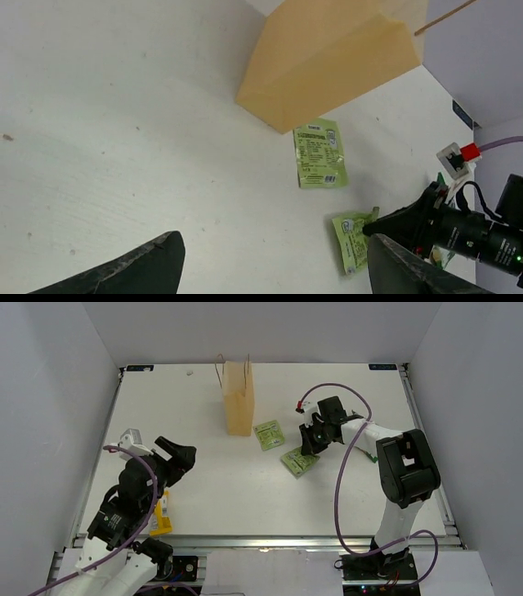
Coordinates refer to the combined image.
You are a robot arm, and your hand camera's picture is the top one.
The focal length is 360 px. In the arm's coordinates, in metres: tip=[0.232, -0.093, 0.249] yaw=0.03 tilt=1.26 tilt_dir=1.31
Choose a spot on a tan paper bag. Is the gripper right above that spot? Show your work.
Tan paper bag: pixel (330, 54)
Spot straight below the gripper: (104, 269)
Error right in the image ≈ 0.132 m
Error up in the image ≈ 0.201 m
Image right, in the arm's axes = (cos(yaw), sin(yaw)) = (cos(0.03), sin(0.03)) = (1.000, 0.030)
Image up, in the arm's axes = (-sin(yaw), cos(yaw)) = (-0.030, 1.000)
Move = error right × image right + error up × image up = 0.132 × (1.000, 0.030) + 0.201 × (-0.030, 1.000) = (0.126, 0.205) m
Target = tip + move = (0.232, -0.093) + (0.126, 0.205) = (0.358, 0.112) m
Length of the move = √(0.126² + 0.205²) = 0.241 m
Lined up (within 0.02 m)? 0.241 ≥ 0.02, so no
